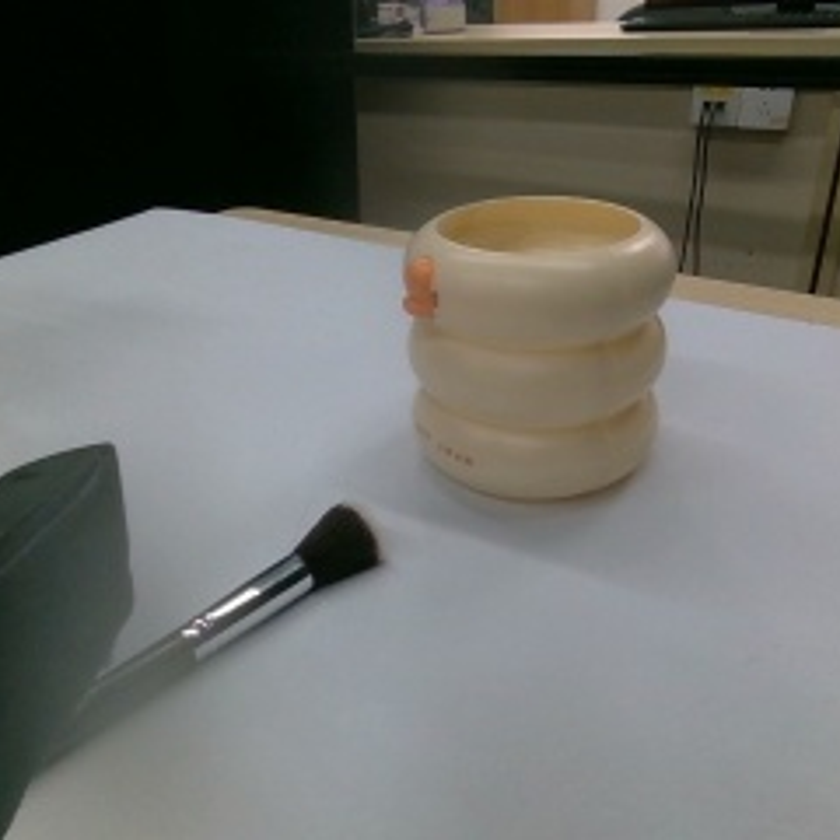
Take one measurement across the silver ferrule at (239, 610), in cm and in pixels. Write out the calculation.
True span ≈ 4.3 cm
Edge pixels: (190, 642), (305, 569)
Apparent span = √((305 - 190)² + (642 - 569)²) = 136 px
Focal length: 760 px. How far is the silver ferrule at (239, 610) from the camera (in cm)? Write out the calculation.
Distance = focal length × true span / apparent span = 760 × 4.3 / 136 = 24.0 cm
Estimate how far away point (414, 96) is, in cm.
172.7
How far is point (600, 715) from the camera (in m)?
0.21
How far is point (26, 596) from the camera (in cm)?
6.6
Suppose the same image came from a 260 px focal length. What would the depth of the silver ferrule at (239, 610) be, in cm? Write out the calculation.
Distance = focal length × true span / apparent span = 260 × 4.3 / 136 = 8.2 cm
